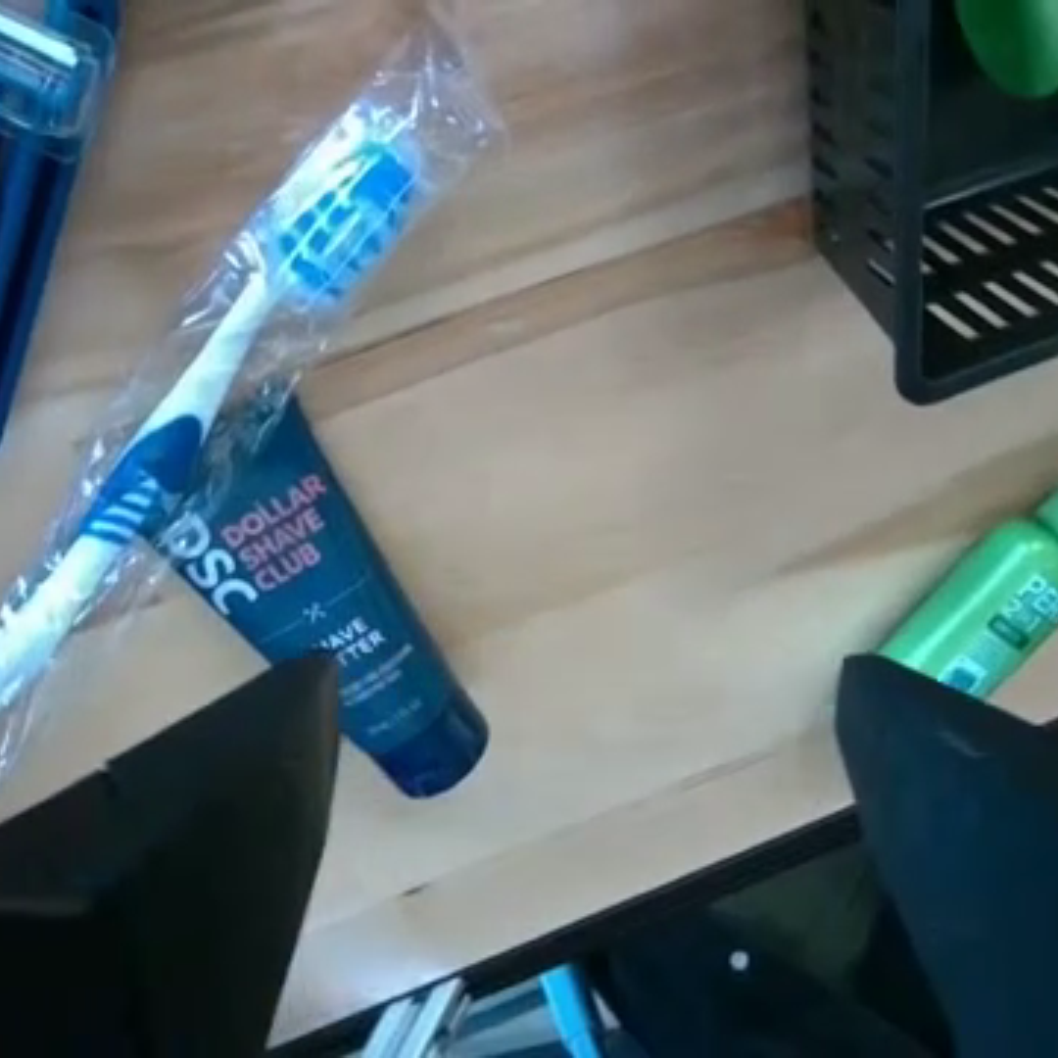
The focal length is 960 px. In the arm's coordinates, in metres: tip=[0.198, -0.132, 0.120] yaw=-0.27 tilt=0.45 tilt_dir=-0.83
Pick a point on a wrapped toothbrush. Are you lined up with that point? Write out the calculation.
Wrapped toothbrush: at (204, 398)
Where the gripper would land: (334, 344)
Offset right in the picture ≈ -0.028 m
Offset up in the picture ≈ -0.005 m
Picture right, in the arm's axes = (cos(yaw), sin(yaw)) = (cos(-0.27), sin(-0.27)) = (0.964, -0.267)
Picture up, in the arm's axes = (-sin(yaw), cos(yaw)) = (0.267, 0.964)
Move = offset right * picture right + offset up * picture up = -0.028 * (0.964, -0.267) + (-0.005) * (0.267, 0.964) = (-0.028, 0.003) m
Target = tip + move = (0.198, -0.132) + (-0.028, 0.003) = (0.170, -0.129) m
Length of the move = sqrt((-0.028)^2 + 0.003^2) = 0.028 m
Lined up (within 0.02 m)? 0.028 >= 0.02, so no
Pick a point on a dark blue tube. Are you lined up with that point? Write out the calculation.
Dark blue tube: at (321, 624)
Where the gripper would land: (334, 344)
Offset right in the picture ≈ -0.012 m
Offset up in the picture ≈ -0.060 m
Picture right, in the arm's axes = (cos(yaw), sin(yaw)) = (cos(-0.27), sin(-0.27)) = (0.964, -0.267)
Picture up, in the arm's axes = (-sin(yaw), cos(yaw)) = (0.267, 0.964)
Move = offset right * picture right + offset up * picture up = -0.012 * (0.964, -0.267) + (-0.060) * (0.267, 0.964) = (-0.028, -0.055) m
Target = tip + move = (0.198, -0.132) + (-0.028, -0.055) = (0.170, -0.187) m
Length of the move = sqrt((-0.028)^2 + (-0.055)^2) = 0.062 m
Lined up (within 0.02 m)? 0.062 >= 0.02, so no
